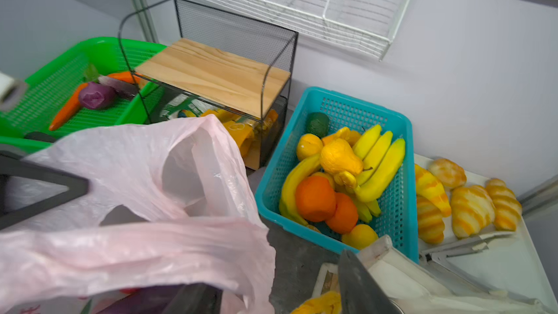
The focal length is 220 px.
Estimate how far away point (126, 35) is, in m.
0.74
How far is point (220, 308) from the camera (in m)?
0.09
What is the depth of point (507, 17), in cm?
37.3
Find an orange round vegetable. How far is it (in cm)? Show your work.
Pixel: (315, 199)
Edges: (295, 201), (334, 195)
Size in the image = √((334 − 295)² + (201 − 195)²) = 39 px
Real size ≈ 6.8 cm
Depth = focal length × real size ÷ size in the image = 220 × 6.8 ÷ 39 = 38.4 cm
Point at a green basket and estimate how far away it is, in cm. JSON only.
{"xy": [45, 96], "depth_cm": 52.9}
